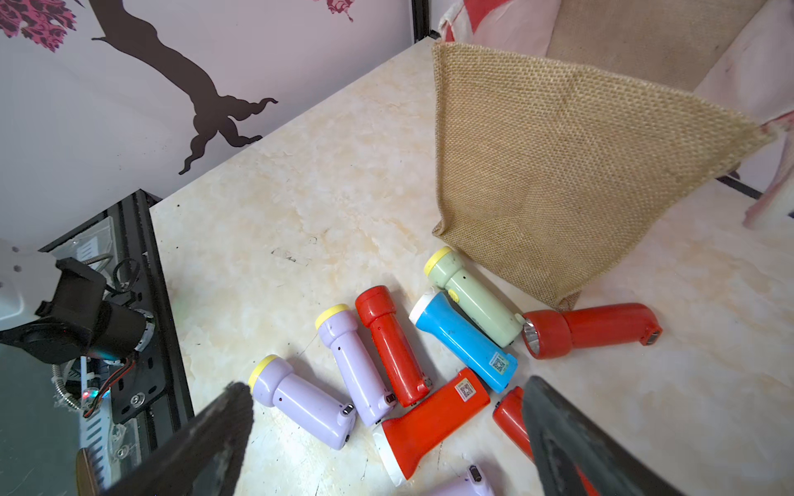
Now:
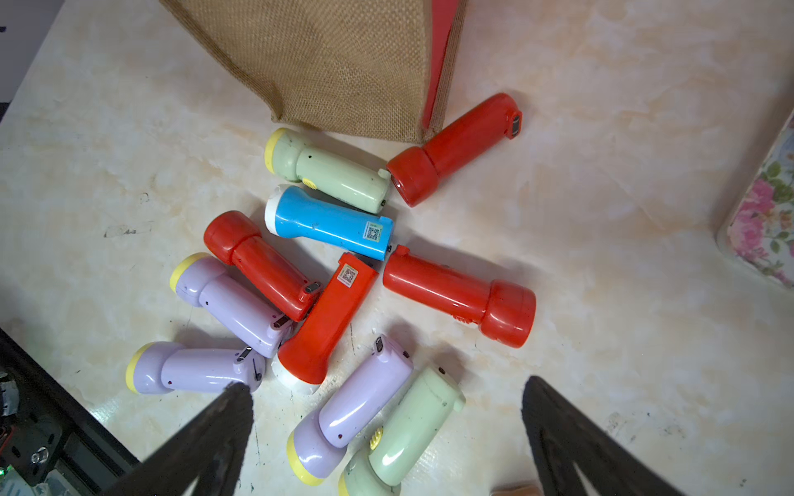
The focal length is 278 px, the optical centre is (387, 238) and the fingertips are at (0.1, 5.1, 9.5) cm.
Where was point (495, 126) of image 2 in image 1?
[633, 330]
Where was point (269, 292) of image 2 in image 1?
[390, 367]
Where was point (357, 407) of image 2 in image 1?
out of view
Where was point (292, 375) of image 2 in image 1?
[393, 455]
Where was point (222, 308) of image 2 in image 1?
[349, 359]
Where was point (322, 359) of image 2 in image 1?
[416, 456]
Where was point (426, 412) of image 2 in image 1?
out of view
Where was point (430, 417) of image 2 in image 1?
out of view
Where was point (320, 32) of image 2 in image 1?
[524, 212]
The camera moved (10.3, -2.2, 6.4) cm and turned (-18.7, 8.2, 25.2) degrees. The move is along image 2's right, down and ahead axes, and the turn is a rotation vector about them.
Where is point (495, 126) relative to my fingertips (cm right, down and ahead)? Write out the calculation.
Same point in image 1: (633, 330)
Lens distortion: small
Corrected for the turn = (633, 330) rotated by (18.7, -8.2, -25.2) degrees = (567, 142)
Shift in x = 567 - 495 = 72 px
Pixels from centre = 567 - 387 = 180 px
Depth = (focal length × move right - pixels from centre × move ahead) / shift = (278 × 10.3 - 180 × 6.4) / 72 = (2863.4 - 1152) / 72 = 1711.4 / 72 = 23.8 cm
Right of the camera ≈ 9.3 cm
Down from the camera ≈ -8.9 cm
From the fingertips = (right, down, depth) - fingertips = (9.3, -8.9, 23.8) - (0.1, 5.1, 9.5) = (9.2, -14.0, 14.3) cm
Between the fingers? no
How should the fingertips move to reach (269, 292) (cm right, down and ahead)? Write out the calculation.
Same point in image 1: (390, 367)
Lens distortion: small
Corrected for the turn = (390, 367) rotated by (18.7, -8.2, -25.2) degrees = (384, 267)
Shift in x = 384 - 269 = 115 px
Pixels from centre = 384 - 387 = -3 px
Depth = (focal length × move right - pixels from centre × move ahead) / shift = (278 × 10.3 - (-3) × 6.4) / 115 = (2863.4 - (-19.2)) / 115 = 2882.6 / 115 = 25.1 cm
Right of the camera ≈ -10.6 cm
Down from the camera ≈ 4.5 cm
From the fingertips = (right, down, depth) - fingertips = (-10.6, 4.5, 25.1) - (0.1, 5.1, 9.5) = (-10.7, -0.6, 15.6) cm
Between the fingers? no
